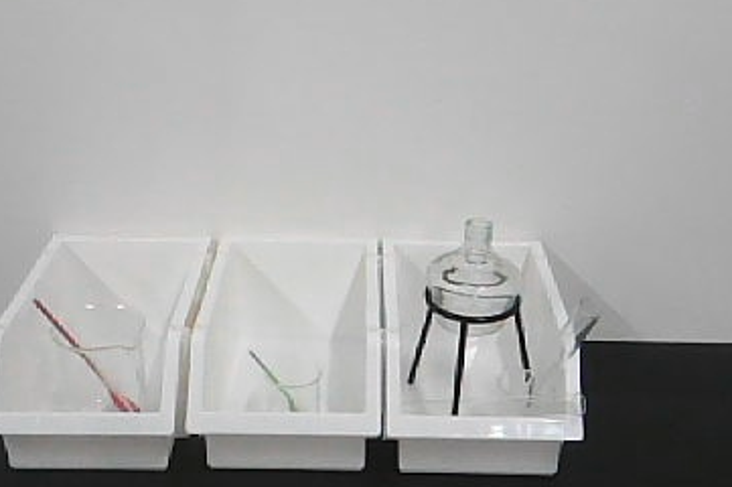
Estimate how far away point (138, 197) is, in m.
0.95
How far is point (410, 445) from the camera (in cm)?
79.8
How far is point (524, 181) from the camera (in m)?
0.94
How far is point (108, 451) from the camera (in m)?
0.81
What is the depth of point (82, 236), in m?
0.97
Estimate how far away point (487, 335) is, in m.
1.00
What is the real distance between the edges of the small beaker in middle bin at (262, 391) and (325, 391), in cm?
5.8
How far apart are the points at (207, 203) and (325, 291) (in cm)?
14.3
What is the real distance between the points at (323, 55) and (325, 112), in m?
0.05
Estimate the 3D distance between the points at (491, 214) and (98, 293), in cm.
39.2
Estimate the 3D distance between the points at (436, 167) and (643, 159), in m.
0.19
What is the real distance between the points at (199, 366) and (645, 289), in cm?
45.6
